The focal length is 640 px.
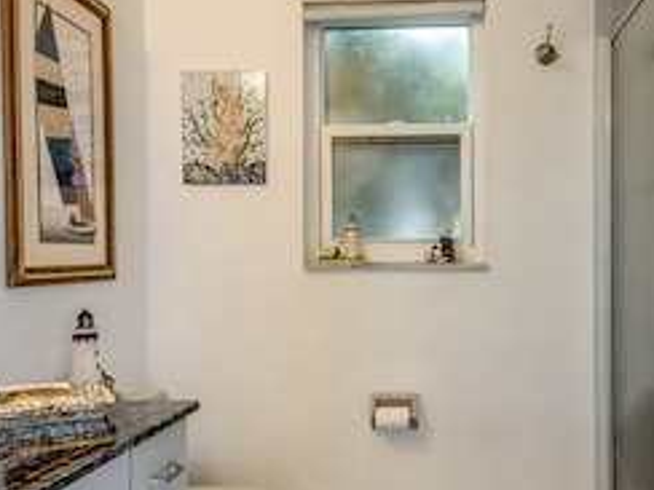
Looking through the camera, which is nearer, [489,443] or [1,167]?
[1,167]

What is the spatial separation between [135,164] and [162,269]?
0.38m

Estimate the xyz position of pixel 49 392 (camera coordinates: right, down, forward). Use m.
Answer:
(-0.53, 0.29, 1.34)

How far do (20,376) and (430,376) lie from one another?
1248mm

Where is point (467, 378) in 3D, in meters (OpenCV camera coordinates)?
(0.52, 0.48, 2.20)

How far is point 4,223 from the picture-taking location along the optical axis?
1679 millimetres

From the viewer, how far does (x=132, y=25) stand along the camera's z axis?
7.70 ft

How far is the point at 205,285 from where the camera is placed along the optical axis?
7.82 ft

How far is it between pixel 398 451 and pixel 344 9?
1581 mm

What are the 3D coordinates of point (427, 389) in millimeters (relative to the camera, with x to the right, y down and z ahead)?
(379, 518, 2229)

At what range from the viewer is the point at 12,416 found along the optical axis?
3.98ft

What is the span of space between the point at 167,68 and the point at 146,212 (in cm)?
53

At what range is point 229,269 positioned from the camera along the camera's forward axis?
7.78 ft

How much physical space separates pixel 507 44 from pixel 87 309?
163 cm

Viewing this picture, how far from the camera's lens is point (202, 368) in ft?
7.82

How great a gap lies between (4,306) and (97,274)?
0.39m

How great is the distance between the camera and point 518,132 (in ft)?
7.13

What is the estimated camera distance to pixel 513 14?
217 cm

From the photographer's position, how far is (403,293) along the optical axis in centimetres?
225
